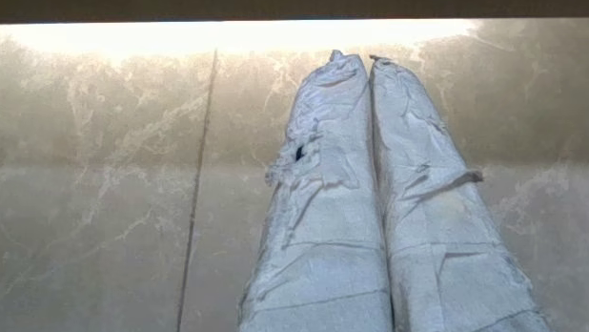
Who's closer to the camera, pixel (x=585, y=78) or pixel (x=438, y=14)?
Answer:
pixel (x=438, y=14)
What's the distance to pixel (x=107, y=210) from the camera position?
Answer:
The depth is 798 millimetres.
Need depth of pixel (x=517, y=157) from the camera.
Answer:
769 millimetres or so.
Estimate how far from the lens pixel (x=75, y=289) is.
Answer:
It's roughly 758 millimetres from the lens.
the depth at pixel (x=148, y=127)?
Answer:
About 843 millimetres.
Estimate depth: pixel (x=230, y=183).
Answer:
Depth: 796 millimetres.
